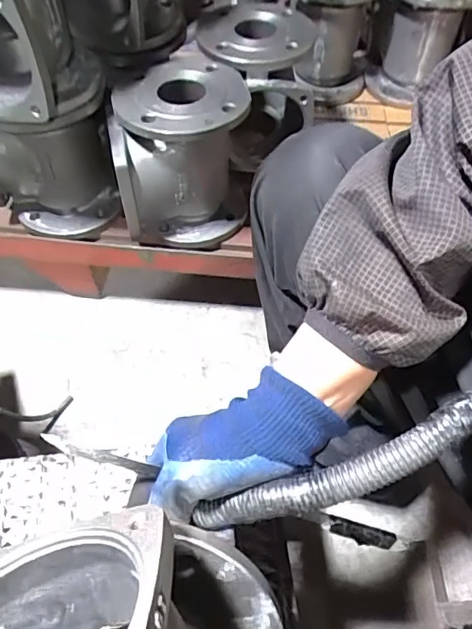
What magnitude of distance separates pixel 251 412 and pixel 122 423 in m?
0.47

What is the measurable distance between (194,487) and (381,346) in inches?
5.40

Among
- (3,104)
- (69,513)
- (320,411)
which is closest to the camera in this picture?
(320,411)

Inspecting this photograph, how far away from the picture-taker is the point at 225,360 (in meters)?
0.79

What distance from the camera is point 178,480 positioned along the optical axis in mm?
294

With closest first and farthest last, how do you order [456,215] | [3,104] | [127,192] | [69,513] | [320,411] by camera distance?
[456,215]
[320,411]
[69,513]
[3,104]
[127,192]

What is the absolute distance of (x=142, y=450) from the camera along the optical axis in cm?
48.1

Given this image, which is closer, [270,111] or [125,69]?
[125,69]

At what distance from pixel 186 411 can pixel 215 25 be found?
1.884 ft

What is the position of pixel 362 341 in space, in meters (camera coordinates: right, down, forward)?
(0.074, 0.016, 0.293)

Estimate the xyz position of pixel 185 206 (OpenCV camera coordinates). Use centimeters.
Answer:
(-7.3, -15.7, 72.3)

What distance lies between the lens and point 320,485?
0.937 feet

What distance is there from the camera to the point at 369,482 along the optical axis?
0.915ft

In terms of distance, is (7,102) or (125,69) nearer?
(7,102)

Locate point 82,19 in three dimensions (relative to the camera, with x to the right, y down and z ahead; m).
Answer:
(-0.201, -0.386, 0.654)

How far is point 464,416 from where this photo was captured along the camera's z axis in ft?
0.91

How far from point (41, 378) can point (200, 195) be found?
36.9 centimetres

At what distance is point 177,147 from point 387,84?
0.54m

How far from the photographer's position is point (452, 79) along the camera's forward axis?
276 millimetres

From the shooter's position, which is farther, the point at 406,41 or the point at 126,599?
the point at 406,41

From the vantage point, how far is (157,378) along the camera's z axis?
77.1 centimetres

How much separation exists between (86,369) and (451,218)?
63.0 centimetres

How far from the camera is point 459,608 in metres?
0.53
